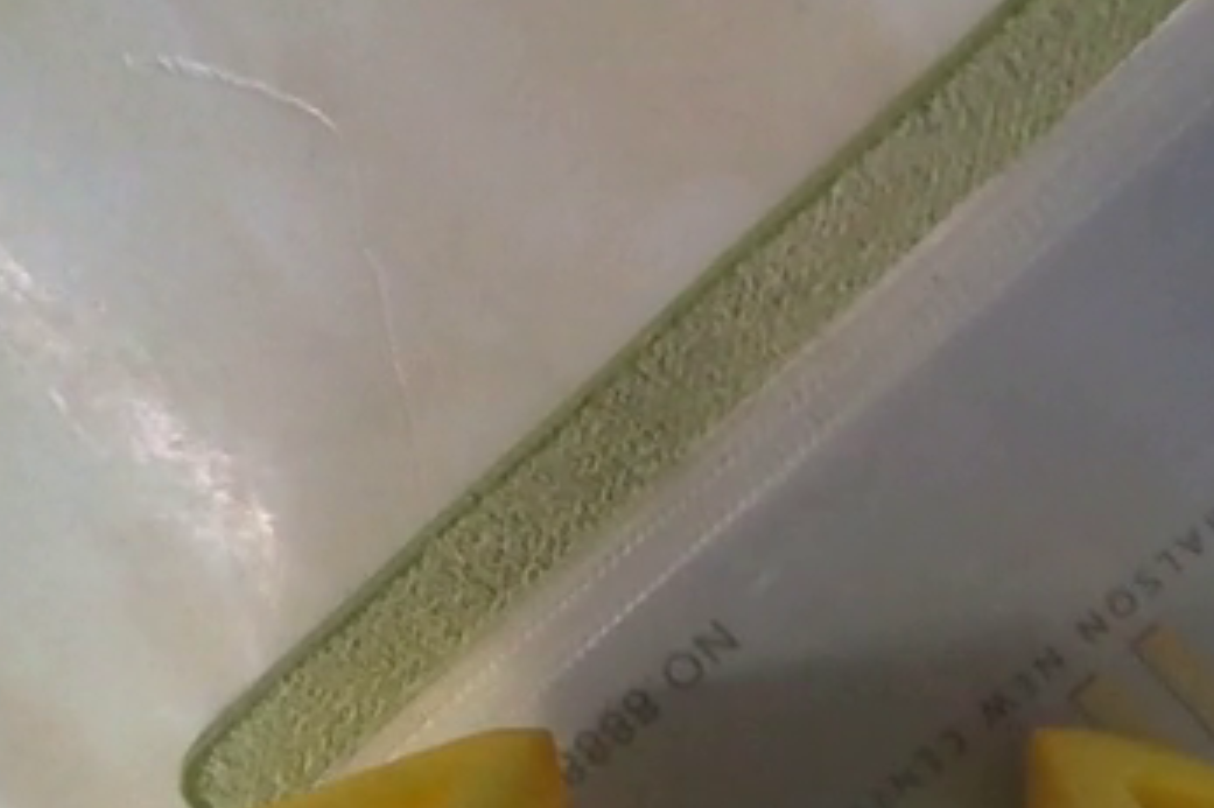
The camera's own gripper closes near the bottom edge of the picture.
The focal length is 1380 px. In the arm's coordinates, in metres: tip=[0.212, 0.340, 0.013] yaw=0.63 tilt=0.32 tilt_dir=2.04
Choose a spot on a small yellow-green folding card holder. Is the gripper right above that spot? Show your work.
Small yellow-green folding card holder: at (785, 302)
Spot straight below the gripper: (793, 797)
Gap right in the picture ≈ 0.000 m
Gap up in the picture ≈ 0.034 m
Picture right, in the arm's axes = (cos(yaw), sin(yaw)) = (cos(0.63), sin(0.63)) = (0.808, 0.589)
Picture up, in the arm's axes = (-sin(yaw), cos(yaw)) = (-0.589, 0.808)
Move = gap right * picture right + gap up * picture up = 0.000 * (0.808, 0.589) + 0.034 * (-0.589, 0.808) = (-0.020, 0.027) m
Goal = tip + move = (0.212, 0.340) + (-0.020, 0.027) = (0.192, 0.367) m
Length of the move = sqrt((-0.020)^2 + 0.027^2) = 0.034 m
Lined up (within 0.02 m)? 0.034 >= 0.02, so no
